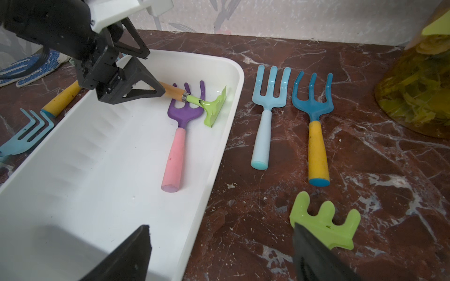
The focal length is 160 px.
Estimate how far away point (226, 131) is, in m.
0.202
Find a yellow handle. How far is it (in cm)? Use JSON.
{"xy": [319, 176], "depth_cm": 21.5}
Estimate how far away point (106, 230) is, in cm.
22.3
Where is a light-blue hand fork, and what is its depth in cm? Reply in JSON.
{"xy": [269, 101], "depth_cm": 30.5}
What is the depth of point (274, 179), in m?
0.241
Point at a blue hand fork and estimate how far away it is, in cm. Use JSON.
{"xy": [316, 108], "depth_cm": 28.8}
